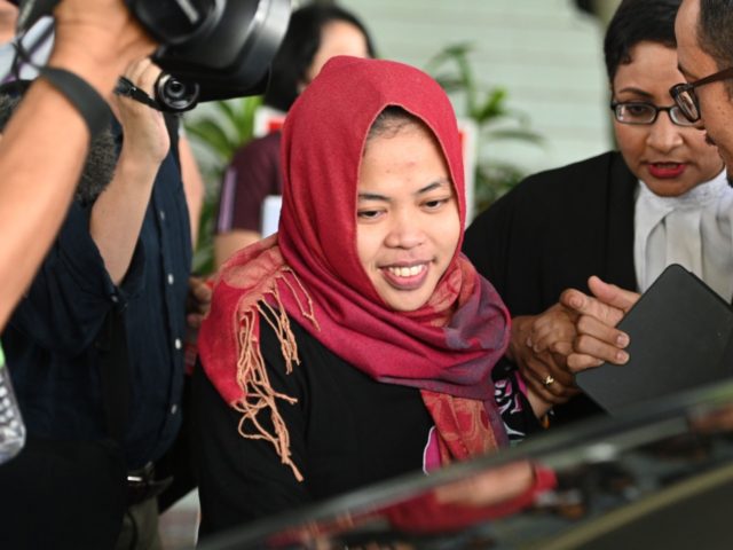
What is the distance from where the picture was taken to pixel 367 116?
2.44 m

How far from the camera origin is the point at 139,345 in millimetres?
2826

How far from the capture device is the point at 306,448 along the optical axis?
2.37 m

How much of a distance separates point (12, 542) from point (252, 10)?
119 cm

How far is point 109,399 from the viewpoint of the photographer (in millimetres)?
2721

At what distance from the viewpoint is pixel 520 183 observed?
3.16 metres

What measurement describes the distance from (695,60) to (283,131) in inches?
30.4

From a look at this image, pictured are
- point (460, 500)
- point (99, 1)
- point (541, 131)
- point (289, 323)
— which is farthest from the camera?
point (541, 131)

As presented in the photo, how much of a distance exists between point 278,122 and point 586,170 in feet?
8.80

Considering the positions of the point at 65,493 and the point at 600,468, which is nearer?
the point at 600,468

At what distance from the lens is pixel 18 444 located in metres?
1.83

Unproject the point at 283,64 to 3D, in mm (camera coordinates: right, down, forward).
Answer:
(-299, -758, 4988)

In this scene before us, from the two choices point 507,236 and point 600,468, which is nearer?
point 600,468

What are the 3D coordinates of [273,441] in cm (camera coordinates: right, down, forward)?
(-16, 28, 231)

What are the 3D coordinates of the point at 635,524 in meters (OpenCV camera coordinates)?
(0.27, 0.25, 1.38)

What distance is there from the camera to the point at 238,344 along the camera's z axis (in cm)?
236

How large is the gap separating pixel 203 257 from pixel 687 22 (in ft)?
16.2

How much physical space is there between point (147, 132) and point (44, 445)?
633 mm

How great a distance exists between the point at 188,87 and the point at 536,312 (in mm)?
1053

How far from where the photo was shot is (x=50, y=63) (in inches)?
64.2

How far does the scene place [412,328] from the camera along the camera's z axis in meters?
2.48

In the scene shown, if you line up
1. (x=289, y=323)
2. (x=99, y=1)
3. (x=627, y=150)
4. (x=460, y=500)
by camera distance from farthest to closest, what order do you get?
(x=627, y=150) > (x=289, y=323) > (x=99, y=1) > (x=460, y=500)

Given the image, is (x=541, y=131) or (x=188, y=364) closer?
(x=188, y=364)
